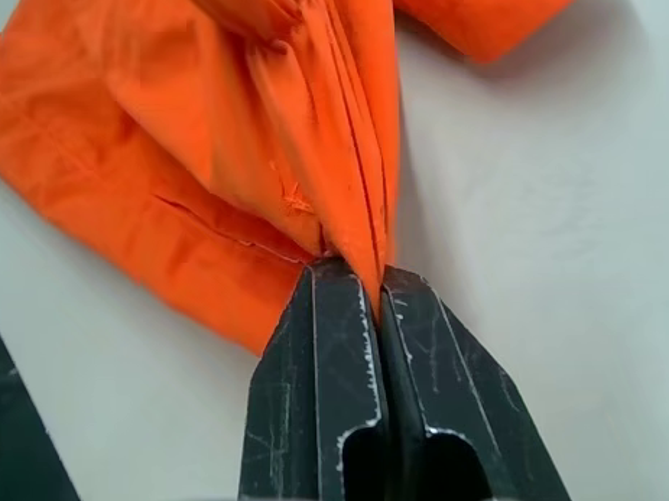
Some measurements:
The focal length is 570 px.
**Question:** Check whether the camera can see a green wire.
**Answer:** Nope

**Question:** How far away from the viewer does the fabric at x=298, y=110 sit?
**Answer:** 9.7 cm

